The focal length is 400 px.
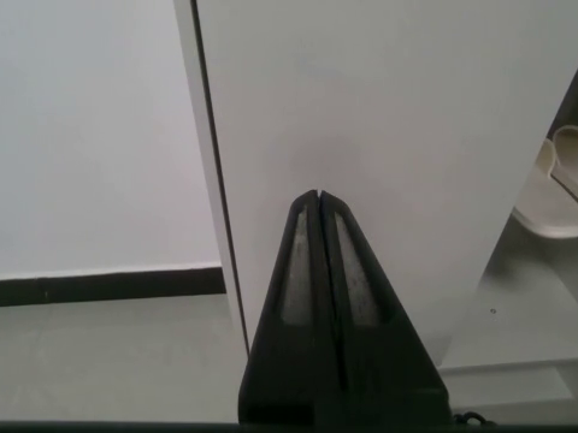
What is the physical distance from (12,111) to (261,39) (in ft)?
1.561

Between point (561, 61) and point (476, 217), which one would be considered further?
point (476, 217)

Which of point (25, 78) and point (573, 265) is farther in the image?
point (573, 265)

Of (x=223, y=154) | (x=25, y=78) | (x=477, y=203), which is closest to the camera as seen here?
(x=223, y=154)

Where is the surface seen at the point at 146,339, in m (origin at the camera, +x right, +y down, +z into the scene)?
(-0.260, 0.225, 0.720)

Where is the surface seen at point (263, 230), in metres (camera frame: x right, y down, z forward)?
(-0.021, 0.012, 0.329)

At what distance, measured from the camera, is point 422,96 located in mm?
269

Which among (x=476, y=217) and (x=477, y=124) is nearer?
(x=477, y=124)

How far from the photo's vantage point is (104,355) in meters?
0.700

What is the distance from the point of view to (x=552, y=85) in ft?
0.898

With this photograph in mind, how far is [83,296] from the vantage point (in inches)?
29.82

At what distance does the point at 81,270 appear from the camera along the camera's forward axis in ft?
2.390

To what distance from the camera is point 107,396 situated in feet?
2.138

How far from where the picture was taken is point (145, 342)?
0.716 m

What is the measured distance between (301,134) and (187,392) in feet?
1.785

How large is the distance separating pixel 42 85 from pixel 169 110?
0.163 metres

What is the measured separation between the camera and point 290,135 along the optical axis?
0.910ft

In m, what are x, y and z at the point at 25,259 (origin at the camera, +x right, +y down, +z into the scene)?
(-0.471, 0.077, 0.706)

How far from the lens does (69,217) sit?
65.6cm

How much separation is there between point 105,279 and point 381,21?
680 mm

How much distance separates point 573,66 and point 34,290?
851 mm

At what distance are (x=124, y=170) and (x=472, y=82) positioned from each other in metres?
0.507

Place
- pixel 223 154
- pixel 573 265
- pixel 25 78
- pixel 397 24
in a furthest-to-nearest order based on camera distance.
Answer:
pixel 573 265, pixel 25 78, pixel 223 154, pixel 397 24
